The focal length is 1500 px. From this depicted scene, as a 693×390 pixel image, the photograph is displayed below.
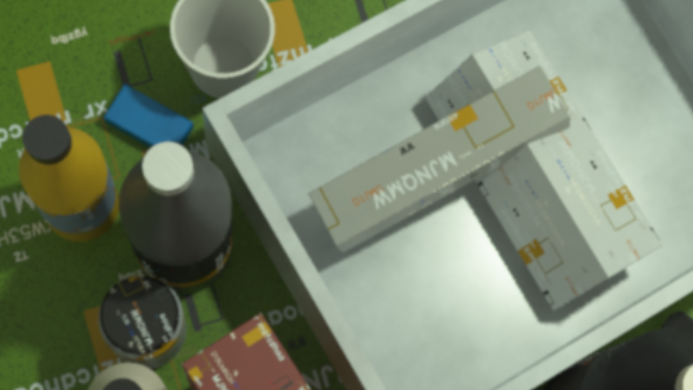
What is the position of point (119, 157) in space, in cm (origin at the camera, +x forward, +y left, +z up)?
(122.7, 18.3, 3.1)

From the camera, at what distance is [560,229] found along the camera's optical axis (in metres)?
1.155

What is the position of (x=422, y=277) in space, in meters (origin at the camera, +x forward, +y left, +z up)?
(1.222, -0.062, -0.067)

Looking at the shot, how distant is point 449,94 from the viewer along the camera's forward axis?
119.8 cm

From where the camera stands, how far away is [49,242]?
1.210m

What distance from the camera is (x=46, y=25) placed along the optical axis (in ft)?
4.083

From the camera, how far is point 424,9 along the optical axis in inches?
45.09

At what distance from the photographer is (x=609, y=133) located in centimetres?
125.8

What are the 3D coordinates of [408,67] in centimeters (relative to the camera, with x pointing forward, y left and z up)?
(125.7, -5.2, 10.7)

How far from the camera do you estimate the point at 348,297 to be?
1.215 meters

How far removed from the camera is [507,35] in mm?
1269

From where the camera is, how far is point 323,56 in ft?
3.712
